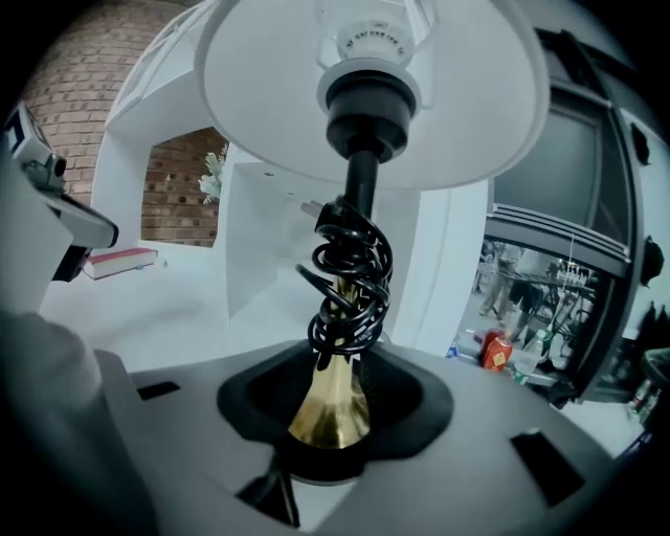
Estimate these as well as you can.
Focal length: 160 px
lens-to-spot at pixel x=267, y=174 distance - 216 mm
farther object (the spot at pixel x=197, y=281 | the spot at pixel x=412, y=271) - the spot at pixel x=197, y=281
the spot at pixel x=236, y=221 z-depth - 208 mm
